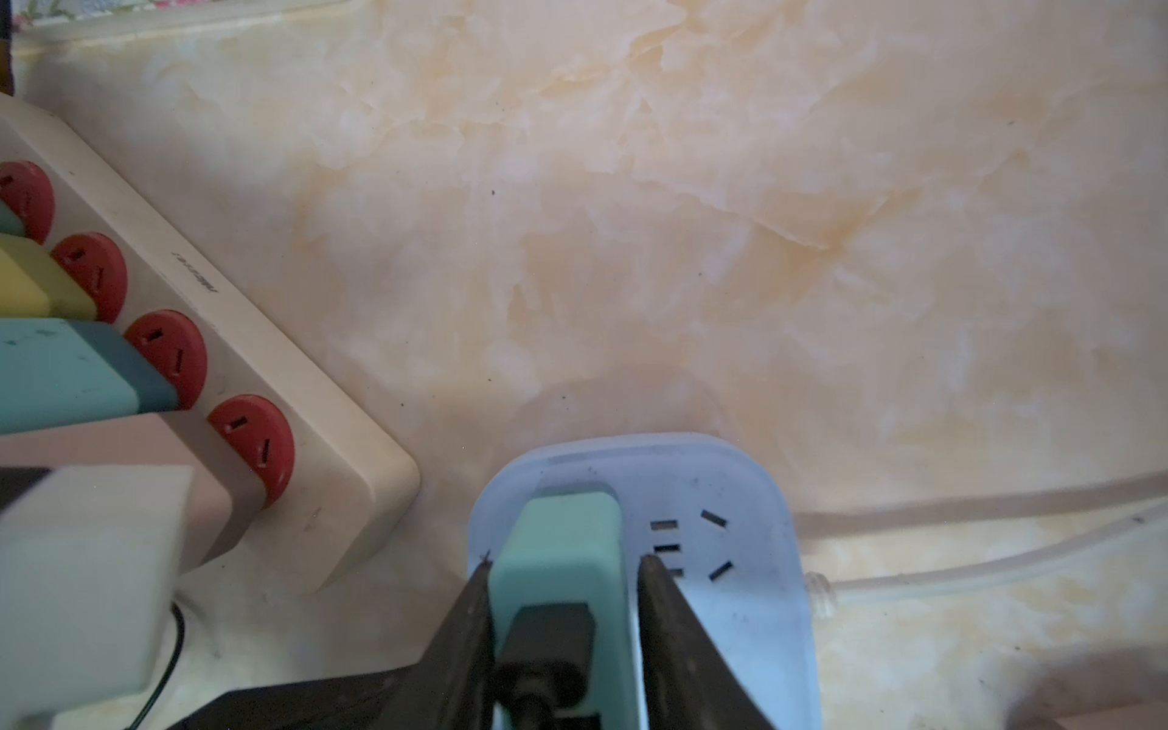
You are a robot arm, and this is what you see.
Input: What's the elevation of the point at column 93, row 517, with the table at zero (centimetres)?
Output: 10.1
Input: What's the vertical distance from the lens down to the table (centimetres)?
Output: 15.4
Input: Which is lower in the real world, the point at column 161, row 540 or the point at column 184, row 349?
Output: point at column 184, row 349
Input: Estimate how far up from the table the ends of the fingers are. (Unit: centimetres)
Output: 5.7
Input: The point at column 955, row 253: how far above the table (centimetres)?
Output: 0.0
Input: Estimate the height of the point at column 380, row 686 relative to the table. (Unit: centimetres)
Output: 3.6
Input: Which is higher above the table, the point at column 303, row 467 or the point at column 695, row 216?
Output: point at column 303, row 467
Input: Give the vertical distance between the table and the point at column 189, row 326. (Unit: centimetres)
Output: 3.1
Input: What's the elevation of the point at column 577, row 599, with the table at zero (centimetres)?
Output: 7.8
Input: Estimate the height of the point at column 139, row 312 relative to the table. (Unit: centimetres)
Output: 3.0
